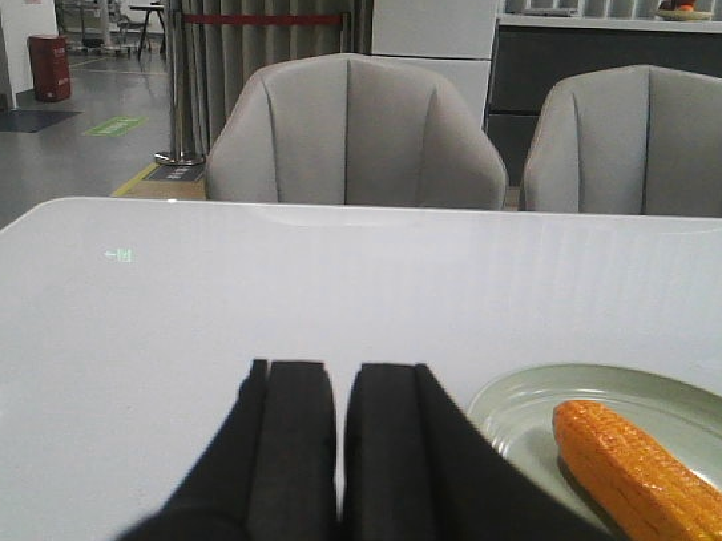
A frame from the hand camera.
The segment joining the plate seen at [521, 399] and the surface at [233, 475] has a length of 38.2 centimetres.
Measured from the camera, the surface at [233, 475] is 8.2 centimetres away.
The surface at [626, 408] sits 44.6 centimetres from the camera.
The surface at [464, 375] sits 49.4 centimetres from the camera.
